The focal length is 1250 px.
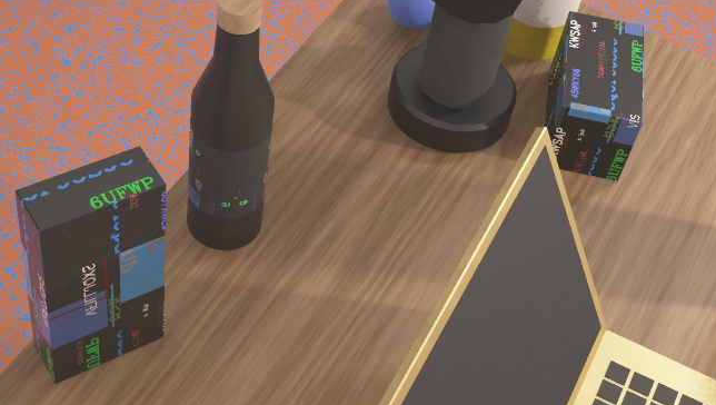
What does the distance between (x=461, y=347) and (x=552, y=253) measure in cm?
13.9

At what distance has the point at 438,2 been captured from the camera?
3.204 feet

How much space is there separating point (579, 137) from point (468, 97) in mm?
99

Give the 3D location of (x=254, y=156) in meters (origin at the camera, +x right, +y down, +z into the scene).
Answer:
(-0.076, -0.034, 0.909)

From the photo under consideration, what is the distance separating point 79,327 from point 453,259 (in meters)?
0.310

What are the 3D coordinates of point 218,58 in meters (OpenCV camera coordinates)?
(-0.095, -0.098, 0.854)

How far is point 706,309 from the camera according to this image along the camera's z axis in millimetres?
1006

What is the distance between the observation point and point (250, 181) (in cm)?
93.0

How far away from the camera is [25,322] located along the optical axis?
173.7 centimetres

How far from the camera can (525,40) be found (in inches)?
45.57

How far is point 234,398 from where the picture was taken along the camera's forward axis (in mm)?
898

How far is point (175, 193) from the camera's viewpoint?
3.328ft

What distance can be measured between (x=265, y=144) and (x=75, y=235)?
18.3cm

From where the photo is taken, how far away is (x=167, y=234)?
98.6cm

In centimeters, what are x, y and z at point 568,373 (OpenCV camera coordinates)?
(15.2, 12.3, 90.6)

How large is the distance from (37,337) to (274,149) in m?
0.274

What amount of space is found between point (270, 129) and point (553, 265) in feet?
0.738

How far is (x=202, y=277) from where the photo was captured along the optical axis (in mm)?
963
